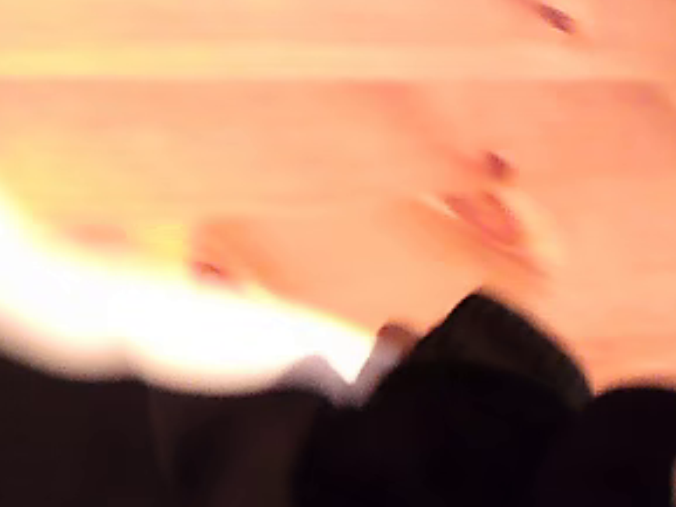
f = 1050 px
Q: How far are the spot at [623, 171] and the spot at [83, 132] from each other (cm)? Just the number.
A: 26.3
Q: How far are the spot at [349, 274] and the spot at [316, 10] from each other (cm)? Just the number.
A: 10.7
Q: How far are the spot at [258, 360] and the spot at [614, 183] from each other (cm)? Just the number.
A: 23.3
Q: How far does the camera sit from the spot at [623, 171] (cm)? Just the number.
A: 48.0
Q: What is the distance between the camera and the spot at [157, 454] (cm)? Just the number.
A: 25.2
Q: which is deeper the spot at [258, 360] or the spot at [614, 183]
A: spot at [614, 183]
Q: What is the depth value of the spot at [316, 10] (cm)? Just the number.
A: 39.6
